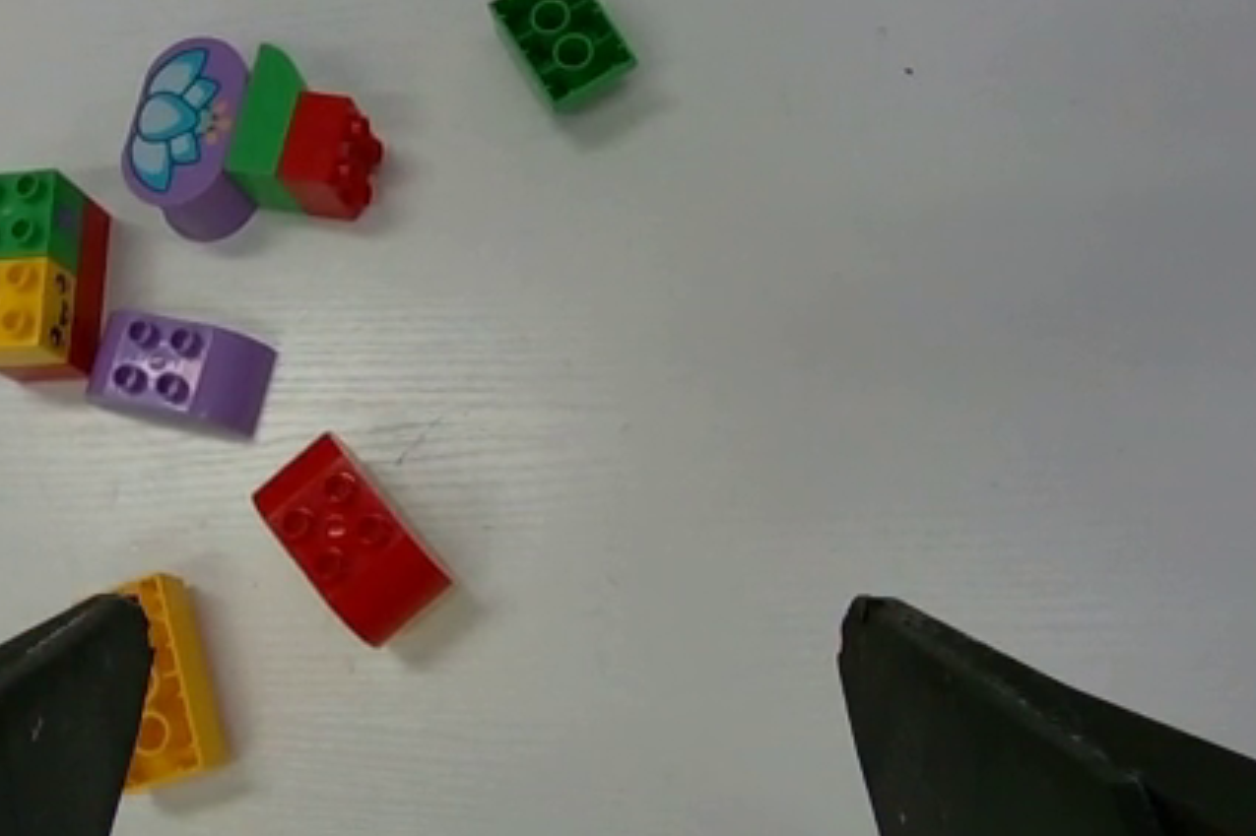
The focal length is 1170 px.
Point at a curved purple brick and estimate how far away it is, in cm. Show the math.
Location: (190, 96)
Opposite edges: (181, 43), (189, 237)
Apparent size = sqrt((189 - 181)^2 + (237 - 43)^2) = 194 px
Physical size ≈ 6.6 cm
Depth = focal length * physical size / apparent size = 1170 * 6.6 / 194 = 39.8 cm
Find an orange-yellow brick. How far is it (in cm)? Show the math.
Location: (178, 745)
Opposite edges: (171, 576), (177, 777)
Apparent size = sqrt((177 - 171)^2 + (777 - 576)^2) = 201 px
Physical size ≈ 6.2 cm
Depth = focal length * physical size / apparent size = 1170 * 6.2 / 201 = 36.1 cm
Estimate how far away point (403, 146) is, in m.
0.409
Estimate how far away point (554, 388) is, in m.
0.379
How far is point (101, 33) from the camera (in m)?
0.443
